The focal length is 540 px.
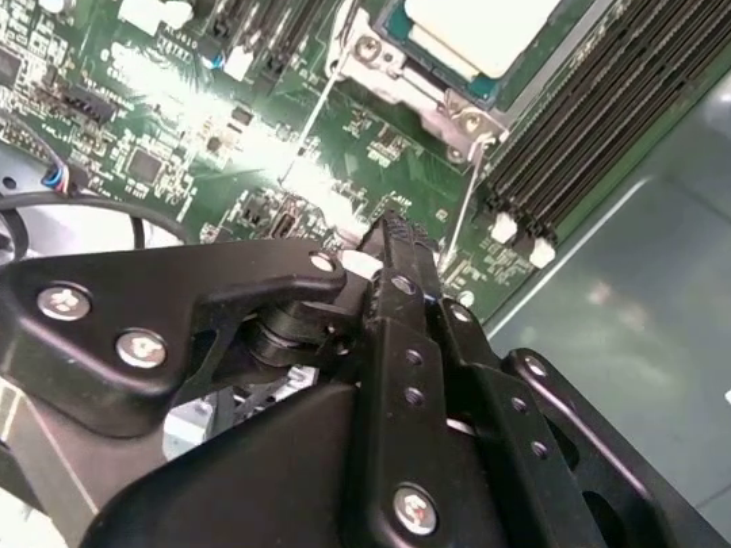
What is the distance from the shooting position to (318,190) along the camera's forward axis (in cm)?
21.8

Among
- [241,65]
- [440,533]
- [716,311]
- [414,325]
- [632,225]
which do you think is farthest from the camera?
[632,225]

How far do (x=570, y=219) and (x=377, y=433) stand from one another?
0.592 feet

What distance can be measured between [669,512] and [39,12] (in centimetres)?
23.0

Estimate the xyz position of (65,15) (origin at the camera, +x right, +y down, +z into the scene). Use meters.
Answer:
(-0.104, -0.090, 0.184)

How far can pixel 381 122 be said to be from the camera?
0.671ft

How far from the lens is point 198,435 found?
0.174 meters

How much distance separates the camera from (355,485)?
0.065m

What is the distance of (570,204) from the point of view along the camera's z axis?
218 millimetres

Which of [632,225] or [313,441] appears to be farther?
[632,225]

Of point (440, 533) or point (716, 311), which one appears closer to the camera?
point (440, 533)

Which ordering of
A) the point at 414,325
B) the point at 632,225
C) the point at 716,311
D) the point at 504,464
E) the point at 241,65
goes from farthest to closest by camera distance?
the point at 632,225
the point at 241,65
the point at 716,311
the point at 414,325
the point at 504,464

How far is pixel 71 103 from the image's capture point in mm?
199

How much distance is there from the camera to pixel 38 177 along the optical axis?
0.226m

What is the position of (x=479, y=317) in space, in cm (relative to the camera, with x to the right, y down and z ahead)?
(5.3, 2.0, 25.1)

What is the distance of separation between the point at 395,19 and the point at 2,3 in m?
0.135

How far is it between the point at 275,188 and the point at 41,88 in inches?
3.65

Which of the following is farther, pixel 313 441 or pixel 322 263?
pixel 322 263

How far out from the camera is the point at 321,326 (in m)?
0.111

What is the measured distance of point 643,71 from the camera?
194mm

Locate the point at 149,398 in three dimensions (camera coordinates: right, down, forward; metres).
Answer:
(-0.027, 0.015, 0.066)

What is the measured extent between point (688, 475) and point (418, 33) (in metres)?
0.155

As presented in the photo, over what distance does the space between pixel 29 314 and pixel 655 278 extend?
0.593 feet
